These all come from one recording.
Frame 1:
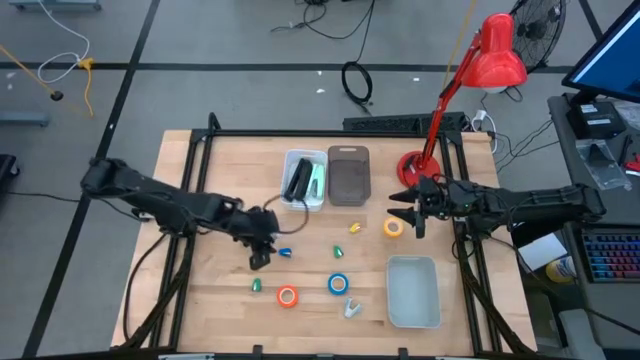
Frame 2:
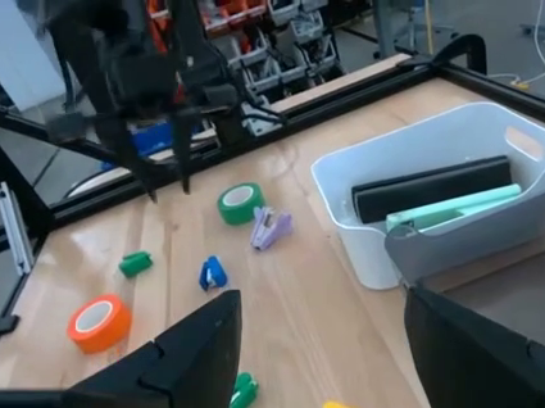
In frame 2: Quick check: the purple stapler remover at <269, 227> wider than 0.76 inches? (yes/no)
Yes.
